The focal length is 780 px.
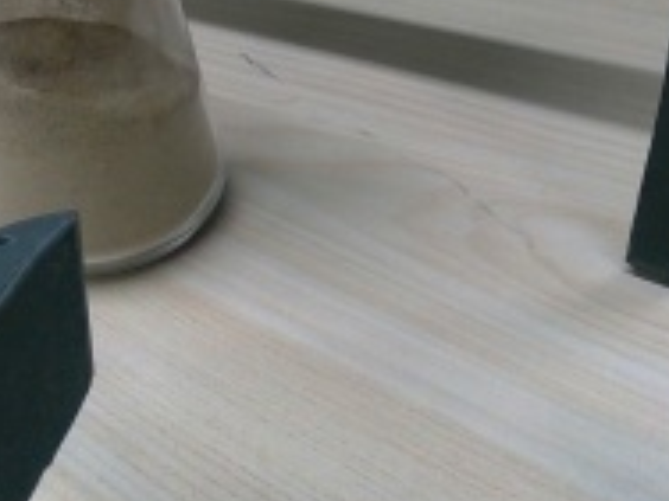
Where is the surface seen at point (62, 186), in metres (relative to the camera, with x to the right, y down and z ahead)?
(-0.087, -0.020, 0.245)

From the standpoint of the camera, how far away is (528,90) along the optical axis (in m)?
0.360

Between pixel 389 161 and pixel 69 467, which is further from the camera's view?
pixel 389 161

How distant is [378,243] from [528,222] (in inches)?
2.18

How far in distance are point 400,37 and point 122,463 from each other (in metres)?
0.287

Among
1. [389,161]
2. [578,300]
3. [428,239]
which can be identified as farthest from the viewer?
[389,161]

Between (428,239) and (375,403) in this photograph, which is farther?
(428,239)

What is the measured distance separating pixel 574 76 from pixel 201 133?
195 mm

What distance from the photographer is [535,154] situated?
317 millimetres

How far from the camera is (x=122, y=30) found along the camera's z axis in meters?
0.231

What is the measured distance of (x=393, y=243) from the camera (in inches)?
10.87

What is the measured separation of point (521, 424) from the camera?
212 millimetres

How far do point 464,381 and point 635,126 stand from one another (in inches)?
6.55

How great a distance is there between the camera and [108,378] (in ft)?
0.766

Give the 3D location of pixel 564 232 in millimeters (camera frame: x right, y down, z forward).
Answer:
(81, -7, 275)

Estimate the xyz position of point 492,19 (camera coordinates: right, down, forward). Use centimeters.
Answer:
(9.0, -13.1, 43.1)

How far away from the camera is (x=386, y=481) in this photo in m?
0.200

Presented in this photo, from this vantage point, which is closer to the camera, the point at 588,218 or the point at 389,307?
the point at 389,307

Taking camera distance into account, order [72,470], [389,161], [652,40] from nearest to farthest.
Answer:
[72,470]
[389,161]
[652,40]

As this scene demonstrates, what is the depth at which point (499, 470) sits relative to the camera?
201mm

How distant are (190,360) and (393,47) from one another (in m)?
0.233

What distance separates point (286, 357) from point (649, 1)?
33.4 cm

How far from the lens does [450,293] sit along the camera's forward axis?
0.254 meters
